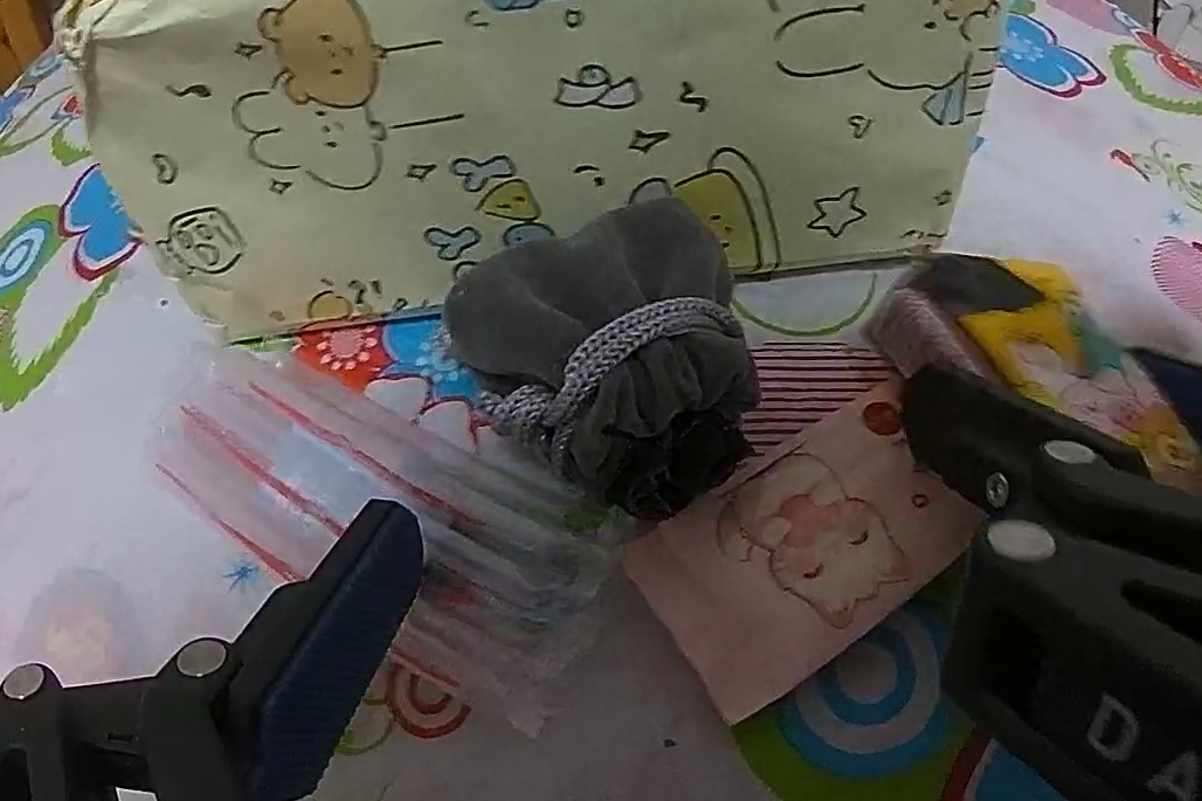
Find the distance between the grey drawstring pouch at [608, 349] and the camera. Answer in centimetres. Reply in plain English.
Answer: The grey drawstring pouch at [608, 349] appears at a camera distance of 11.4 cm.
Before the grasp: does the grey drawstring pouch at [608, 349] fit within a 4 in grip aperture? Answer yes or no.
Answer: yes
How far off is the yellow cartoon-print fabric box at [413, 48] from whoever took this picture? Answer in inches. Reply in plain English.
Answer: The distance from the camera to the yellow cartoon-print fabric box at [413, 48] is 4.4 in.
